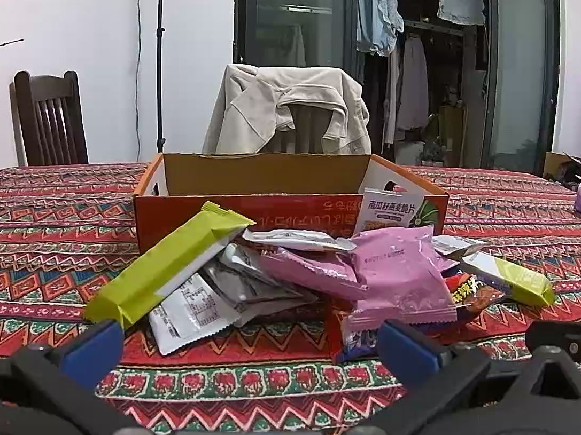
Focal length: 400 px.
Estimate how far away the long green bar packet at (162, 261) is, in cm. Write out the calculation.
Actual size ≈ 3.8 cm
Opposite edges: (151, 247), (181, 284)
Size in the image = √((181 − 151)² + (284 − 247)²) = 48 px
Depth = focal length × actual size / size in the image = 400 × 3.8 / 48 = 31.7 cm
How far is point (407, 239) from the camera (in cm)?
29.0
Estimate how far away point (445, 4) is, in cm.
257.5
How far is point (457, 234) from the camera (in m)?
0.484
